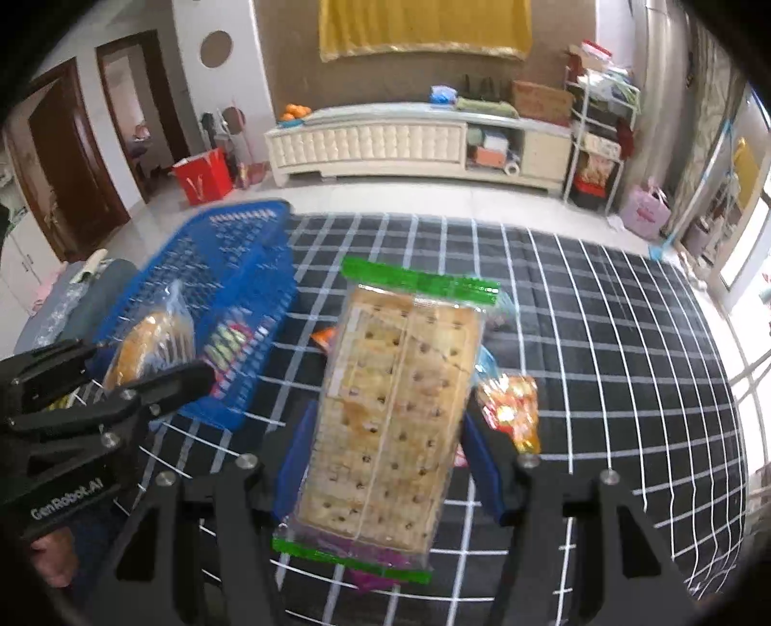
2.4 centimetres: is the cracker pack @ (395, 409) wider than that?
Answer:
yes
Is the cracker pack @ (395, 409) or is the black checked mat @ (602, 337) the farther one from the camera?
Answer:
the black checked mat
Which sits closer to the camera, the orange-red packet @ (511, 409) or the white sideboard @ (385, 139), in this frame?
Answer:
the orange-red packet
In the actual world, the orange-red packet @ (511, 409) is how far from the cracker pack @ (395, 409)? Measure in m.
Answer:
0.204 metres
